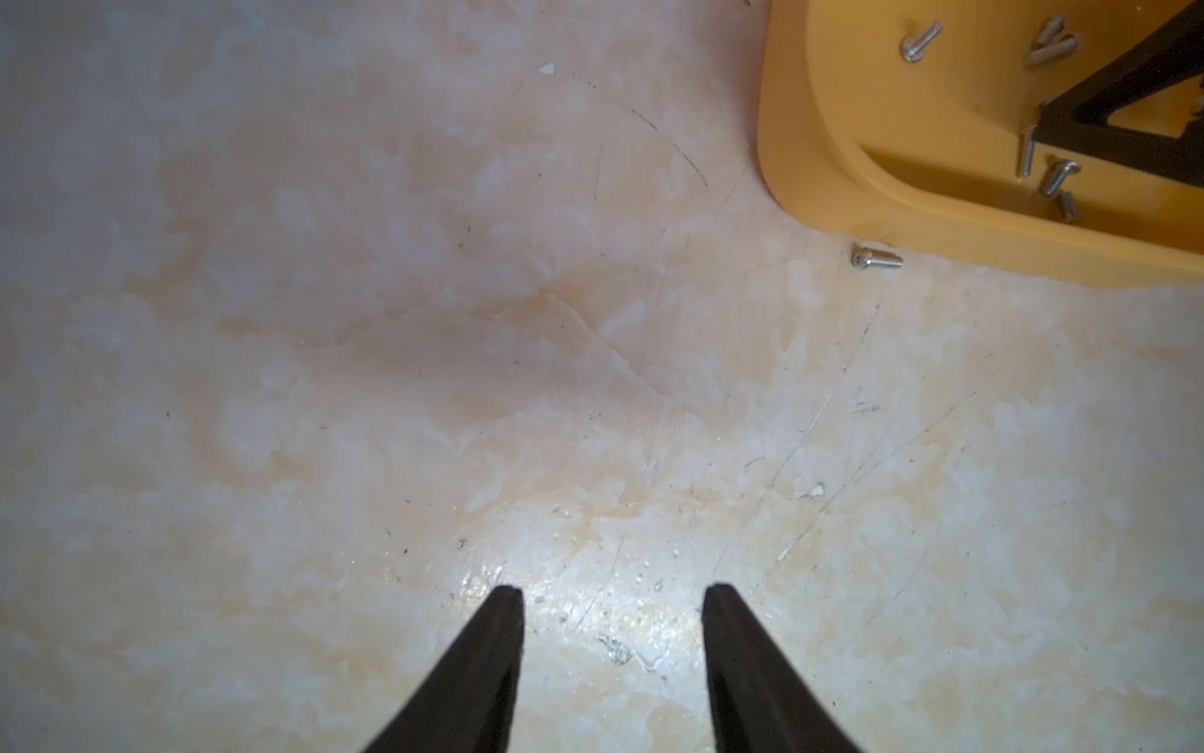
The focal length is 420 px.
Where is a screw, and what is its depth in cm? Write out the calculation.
Location: (867, 257)
Opposite edges: (851, 257), (900, 257)
Apparent span = 900 - 851 = 49 px
Actual span ≈ 2.5 cm
Distance from the camera = focal length · actual span / apparent span = 420 · 2.5 / 49 = 21.4 cm
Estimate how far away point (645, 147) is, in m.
0.19
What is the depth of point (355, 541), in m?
0.18
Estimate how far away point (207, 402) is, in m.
0.17
